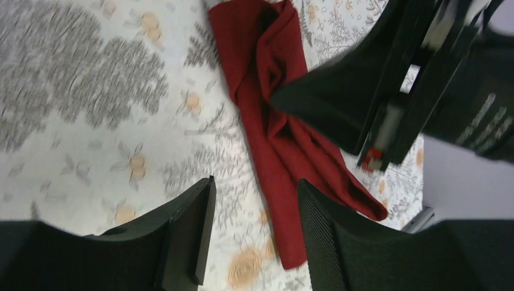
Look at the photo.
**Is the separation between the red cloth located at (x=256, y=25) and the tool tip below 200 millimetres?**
Yes.

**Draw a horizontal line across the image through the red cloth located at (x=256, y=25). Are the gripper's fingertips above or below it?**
Below.

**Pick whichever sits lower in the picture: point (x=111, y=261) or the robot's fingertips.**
Point (x=111, y=261).

